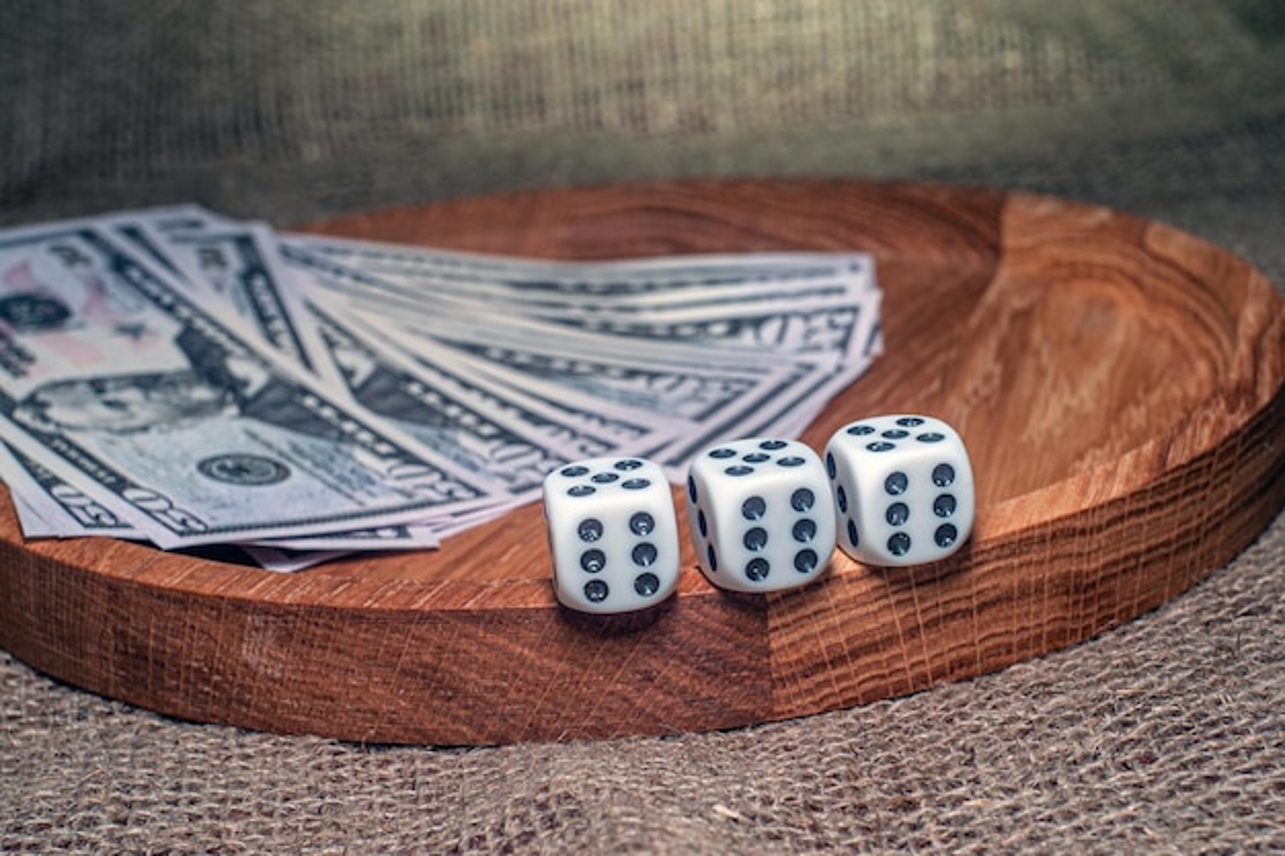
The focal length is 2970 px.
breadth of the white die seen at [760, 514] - 2.1 centimetres
